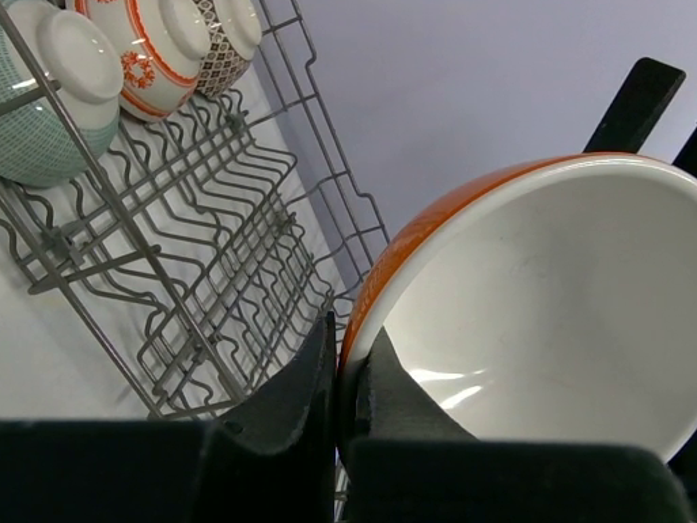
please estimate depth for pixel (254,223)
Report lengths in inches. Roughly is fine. About 22 inches from the camera.
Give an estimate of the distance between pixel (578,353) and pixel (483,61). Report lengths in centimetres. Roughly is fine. Estimated: 56 centimetres.
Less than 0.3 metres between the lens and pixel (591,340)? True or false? True
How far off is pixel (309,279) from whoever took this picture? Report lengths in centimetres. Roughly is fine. Its depth is about 66 centimetres.
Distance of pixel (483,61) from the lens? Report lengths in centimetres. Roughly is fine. The depth is 64 centimetres.
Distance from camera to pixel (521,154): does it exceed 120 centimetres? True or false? False
